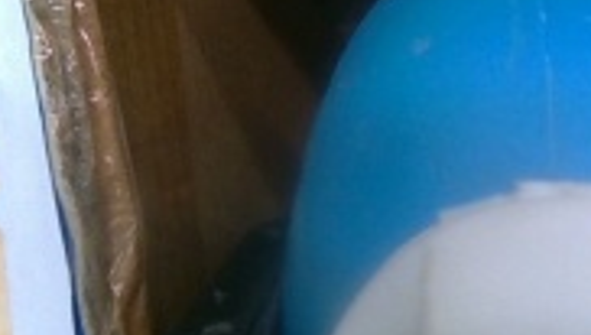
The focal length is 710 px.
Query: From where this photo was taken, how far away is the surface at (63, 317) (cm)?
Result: 25.3 centimeters or so.
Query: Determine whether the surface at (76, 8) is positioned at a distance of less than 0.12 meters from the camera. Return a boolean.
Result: true
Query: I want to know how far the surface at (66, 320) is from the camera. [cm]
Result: Maybe 25.3 centimeters.
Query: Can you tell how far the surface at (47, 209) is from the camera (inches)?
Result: It's roughly 10.0 inches from the lens.
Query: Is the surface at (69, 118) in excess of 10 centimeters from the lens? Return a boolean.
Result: false
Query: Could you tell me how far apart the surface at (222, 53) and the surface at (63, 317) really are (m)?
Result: Estimated: 0.180 meters.
